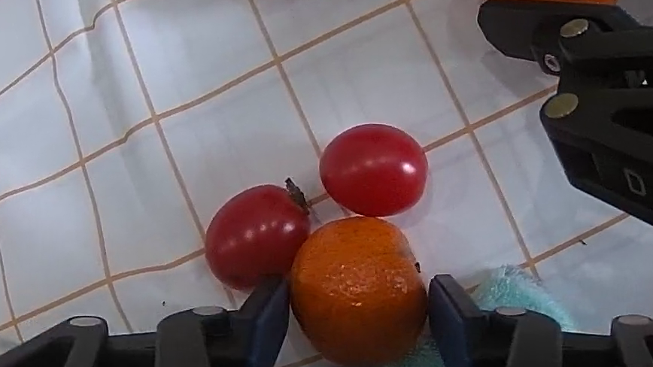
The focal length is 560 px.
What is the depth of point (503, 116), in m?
0.181
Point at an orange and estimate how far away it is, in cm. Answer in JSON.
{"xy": [357, 289], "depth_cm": 13.4}
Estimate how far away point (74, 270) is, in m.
0.182
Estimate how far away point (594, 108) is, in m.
0.092
